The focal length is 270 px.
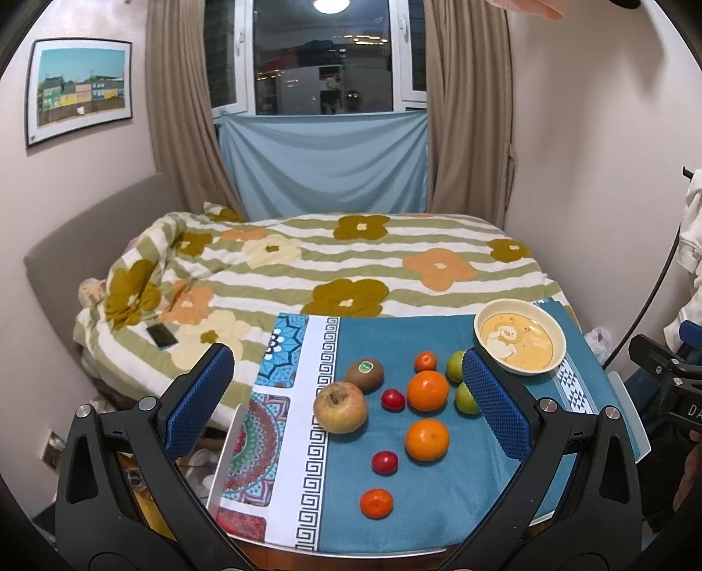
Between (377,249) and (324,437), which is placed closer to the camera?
(324,437)

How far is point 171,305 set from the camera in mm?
848

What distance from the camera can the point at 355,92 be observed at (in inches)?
54.63

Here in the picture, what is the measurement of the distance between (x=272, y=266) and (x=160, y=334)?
1.701 feet

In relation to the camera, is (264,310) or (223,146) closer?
(264,310)

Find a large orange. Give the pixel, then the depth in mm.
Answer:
[427,439], 271 mm

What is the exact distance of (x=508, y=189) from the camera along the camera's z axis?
1.38 m

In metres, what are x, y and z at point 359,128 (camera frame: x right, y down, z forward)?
(0.060, -0.844, 1.470)

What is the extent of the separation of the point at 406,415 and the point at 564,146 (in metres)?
1.28

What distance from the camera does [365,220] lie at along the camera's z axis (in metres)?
1.36

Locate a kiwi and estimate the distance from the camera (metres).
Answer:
(364, 373), 0.378 metres

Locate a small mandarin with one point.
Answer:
[376, 503]

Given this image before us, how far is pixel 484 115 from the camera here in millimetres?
1250

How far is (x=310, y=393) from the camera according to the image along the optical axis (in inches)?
15.16

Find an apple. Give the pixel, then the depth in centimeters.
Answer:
(340,407), 30.5 centimeters

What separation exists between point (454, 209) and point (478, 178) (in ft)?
0.86

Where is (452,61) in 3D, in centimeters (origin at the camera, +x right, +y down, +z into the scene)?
(54.9, -110.8, 105.4)

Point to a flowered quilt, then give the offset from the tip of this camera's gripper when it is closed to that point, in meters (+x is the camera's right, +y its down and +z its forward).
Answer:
(307,263), offset (-0.167, -0.056, 0.950)

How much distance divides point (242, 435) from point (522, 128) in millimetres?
1723

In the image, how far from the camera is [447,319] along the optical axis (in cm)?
52.0

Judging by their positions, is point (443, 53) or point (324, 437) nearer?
point (324, 437)

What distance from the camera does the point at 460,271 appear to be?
3.237ft

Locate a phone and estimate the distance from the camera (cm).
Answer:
(161, 336), 71.4 cm
